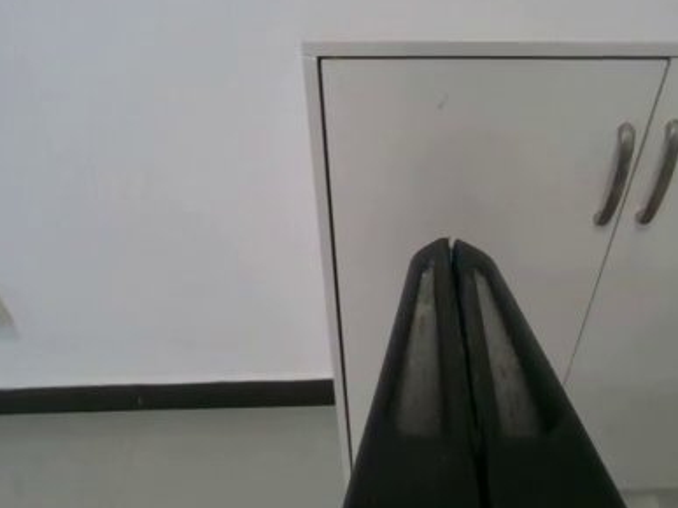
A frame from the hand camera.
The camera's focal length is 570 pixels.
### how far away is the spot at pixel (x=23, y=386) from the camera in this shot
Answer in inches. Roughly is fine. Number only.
38

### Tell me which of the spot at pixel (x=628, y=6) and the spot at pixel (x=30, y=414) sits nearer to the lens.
spot at pixel (x=628, y=6)

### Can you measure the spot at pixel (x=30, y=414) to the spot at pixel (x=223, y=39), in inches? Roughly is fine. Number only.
29

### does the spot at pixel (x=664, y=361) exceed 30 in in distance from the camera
no

